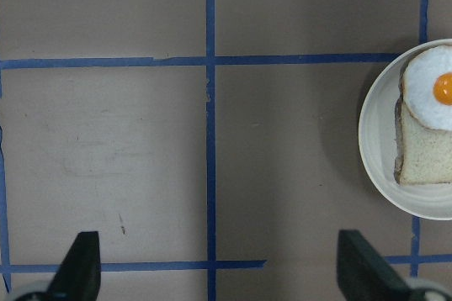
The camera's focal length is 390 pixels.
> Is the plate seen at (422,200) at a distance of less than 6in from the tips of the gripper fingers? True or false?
false
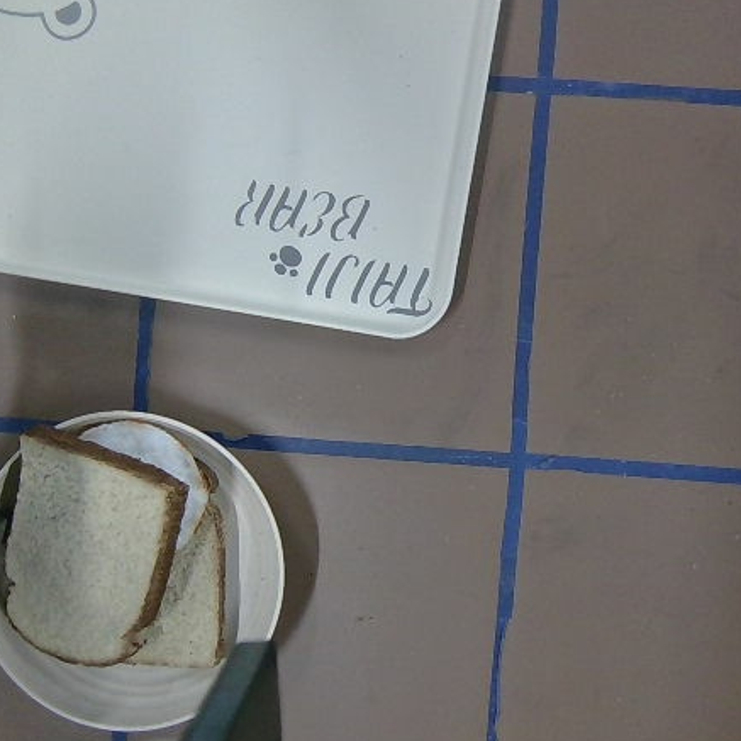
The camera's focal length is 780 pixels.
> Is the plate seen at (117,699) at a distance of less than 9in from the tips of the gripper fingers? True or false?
false
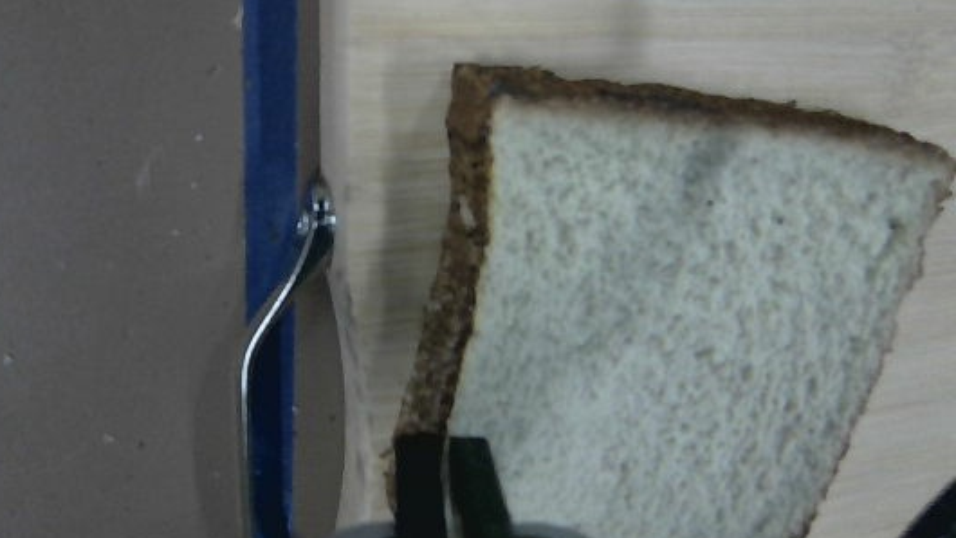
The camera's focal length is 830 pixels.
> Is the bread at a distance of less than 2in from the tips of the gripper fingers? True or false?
false
